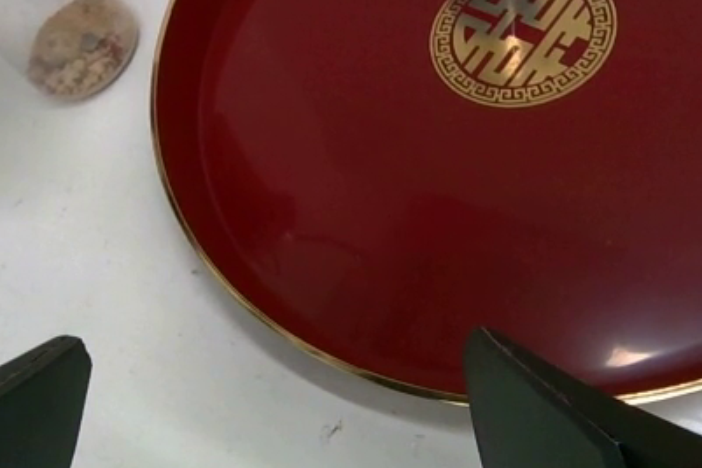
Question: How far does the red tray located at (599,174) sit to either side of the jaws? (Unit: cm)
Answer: Right: 11.0 cm

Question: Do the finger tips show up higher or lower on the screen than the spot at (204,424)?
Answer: Higher

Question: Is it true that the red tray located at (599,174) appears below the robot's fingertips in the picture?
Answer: No

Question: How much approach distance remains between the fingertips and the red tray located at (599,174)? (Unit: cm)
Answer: 9.3 cm

